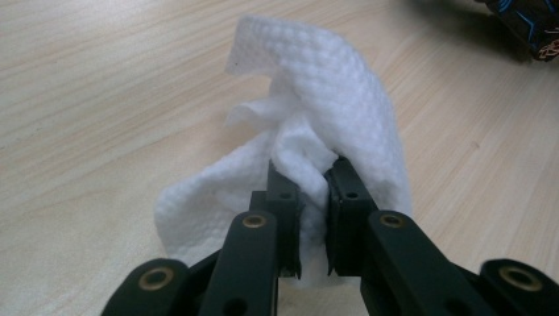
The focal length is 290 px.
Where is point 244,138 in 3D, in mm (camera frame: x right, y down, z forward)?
(-17, -9, 137)

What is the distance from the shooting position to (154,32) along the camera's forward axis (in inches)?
5.93

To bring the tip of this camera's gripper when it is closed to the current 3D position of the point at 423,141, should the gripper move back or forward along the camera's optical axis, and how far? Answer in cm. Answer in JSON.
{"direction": "forward", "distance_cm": 5.2}

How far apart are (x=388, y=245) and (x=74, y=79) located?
0.474ft

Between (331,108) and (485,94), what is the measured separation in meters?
0.18

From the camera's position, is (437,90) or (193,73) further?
(437,90)

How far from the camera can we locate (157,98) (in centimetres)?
13.5

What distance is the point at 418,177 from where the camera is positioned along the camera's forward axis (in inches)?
6.05

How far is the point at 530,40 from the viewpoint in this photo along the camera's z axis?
0.20 meters

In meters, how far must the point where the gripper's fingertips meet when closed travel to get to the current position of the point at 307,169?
0.03

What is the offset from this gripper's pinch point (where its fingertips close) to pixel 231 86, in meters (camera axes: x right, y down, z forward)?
(-0.035, -0.045, 0.035)

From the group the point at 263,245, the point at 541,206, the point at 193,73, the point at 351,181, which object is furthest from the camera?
the point at 541,206

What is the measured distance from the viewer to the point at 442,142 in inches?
6.66

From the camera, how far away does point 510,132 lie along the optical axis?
0.19m

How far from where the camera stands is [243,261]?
0.187 ft

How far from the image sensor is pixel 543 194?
0.17 meters

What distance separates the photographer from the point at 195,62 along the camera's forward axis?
0.489ft

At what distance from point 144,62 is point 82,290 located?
10.3 centimetres

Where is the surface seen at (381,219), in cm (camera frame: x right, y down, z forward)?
(2.5, 1.5, 7.0)

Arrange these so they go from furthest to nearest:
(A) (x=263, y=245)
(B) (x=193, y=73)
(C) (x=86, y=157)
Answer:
(B) (x=193, y=73), (C) (x=86, y=157), (A) (x=263, y=245)

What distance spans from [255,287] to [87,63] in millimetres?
137

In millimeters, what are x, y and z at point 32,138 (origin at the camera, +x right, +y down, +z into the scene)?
(-99, -8, 113)

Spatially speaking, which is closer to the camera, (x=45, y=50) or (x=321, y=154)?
(x=321, y=154)

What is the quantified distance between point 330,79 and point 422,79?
135mm

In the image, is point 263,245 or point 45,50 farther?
point 45,50

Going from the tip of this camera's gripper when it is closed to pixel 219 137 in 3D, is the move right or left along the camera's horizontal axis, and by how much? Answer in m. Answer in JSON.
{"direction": "left", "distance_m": 0.038}

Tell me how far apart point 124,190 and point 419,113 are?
0.542 ft
